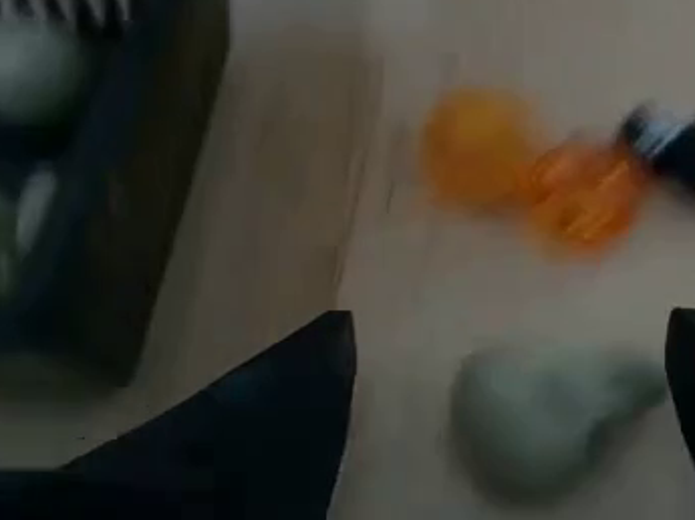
With the gripper camera view in mind, would the orange pumpkin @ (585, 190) be narrower than 49 mm?
[A] Yes
[B] No
A
Horizontally in the photo, is the path from the orange pumpkin to the orange ball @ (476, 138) to the right or to the left?
[A] left
[B] right
A
Is the 45 mm opening of the gripper too small for the orange ball?
[A] No
[B] Yes
A
